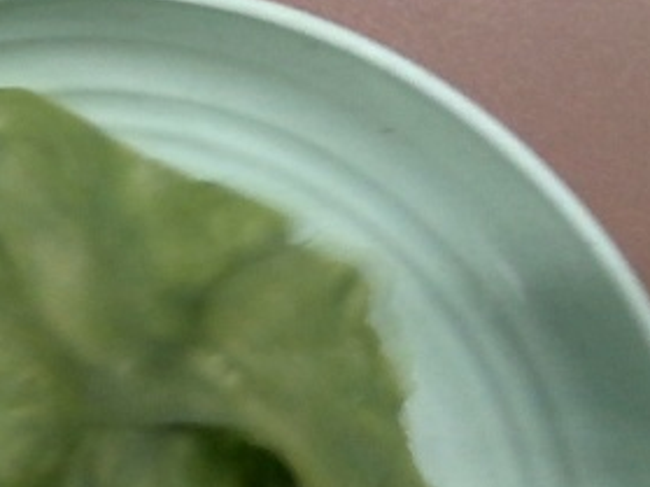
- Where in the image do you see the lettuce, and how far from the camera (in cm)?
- (64, 348), 13.6 cm
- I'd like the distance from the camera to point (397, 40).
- 17.0 cm
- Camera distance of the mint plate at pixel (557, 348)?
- 17.3 cm
